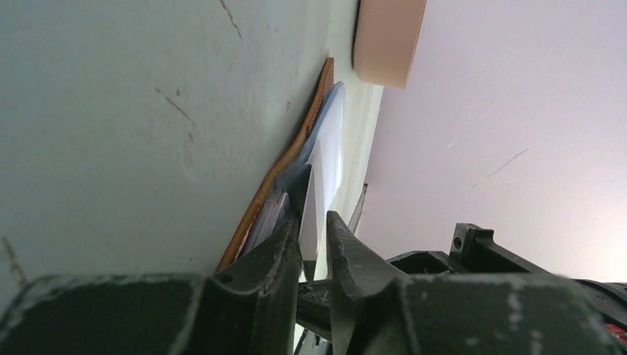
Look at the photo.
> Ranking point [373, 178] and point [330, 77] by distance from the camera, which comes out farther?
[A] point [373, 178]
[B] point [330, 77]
A
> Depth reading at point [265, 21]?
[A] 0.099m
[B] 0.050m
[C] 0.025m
A
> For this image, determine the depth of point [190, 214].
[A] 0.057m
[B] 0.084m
B
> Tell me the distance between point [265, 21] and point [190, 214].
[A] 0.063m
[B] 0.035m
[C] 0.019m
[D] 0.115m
A
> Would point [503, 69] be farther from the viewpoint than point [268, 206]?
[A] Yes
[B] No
A
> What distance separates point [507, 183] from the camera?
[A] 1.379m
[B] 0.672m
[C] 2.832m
B
